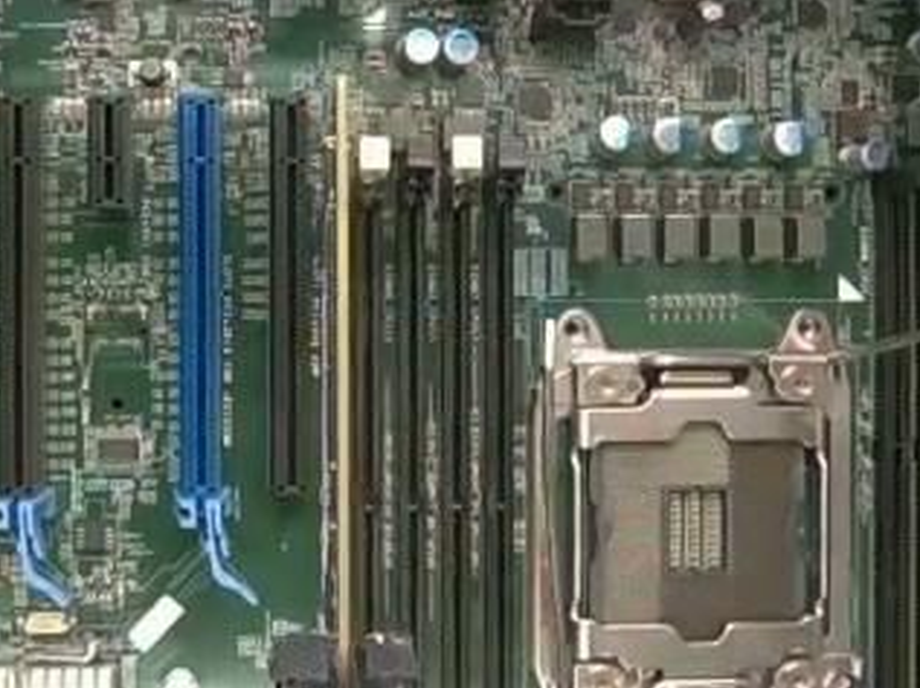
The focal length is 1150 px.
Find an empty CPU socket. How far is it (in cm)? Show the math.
Position in the image: (695, 518)
Opposite edges: (535, 528), (851, 524)
Span in pixels = √((851 - 535)² + (528 - 524)²) = 316 px
Physical span ≈ 7.6 cm
Depth = focal length · physical span / span in pixels = 1150 · 7.6 / 316 = 27.7 cm
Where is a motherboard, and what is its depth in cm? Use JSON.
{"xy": [120, 390], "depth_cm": 26.5}
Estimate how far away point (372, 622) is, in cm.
26.5
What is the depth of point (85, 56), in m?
0.266
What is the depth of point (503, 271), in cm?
26.6
